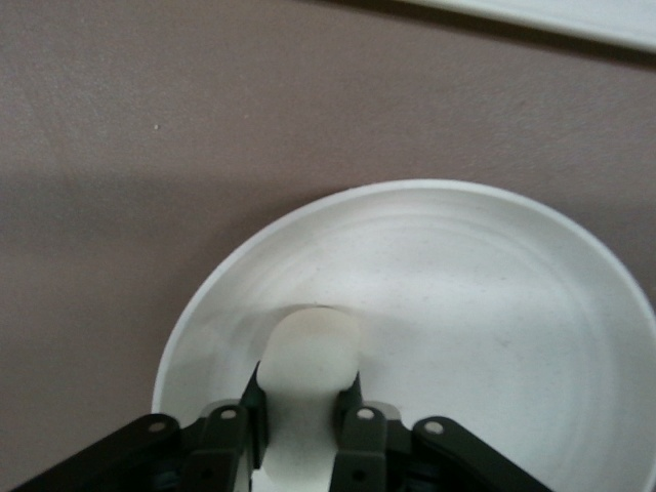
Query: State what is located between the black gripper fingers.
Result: A smooth, pale, rounded object
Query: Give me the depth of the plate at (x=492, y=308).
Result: Around 16.1 centimetres.
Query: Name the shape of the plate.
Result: Round
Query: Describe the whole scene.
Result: A black two-fingered gripper has a smooth, pale, rounded object between its fingers, in front of a white plate. The plate rests on a plain brownish-grey surface. The edge of another white item is visible in the top right corner.
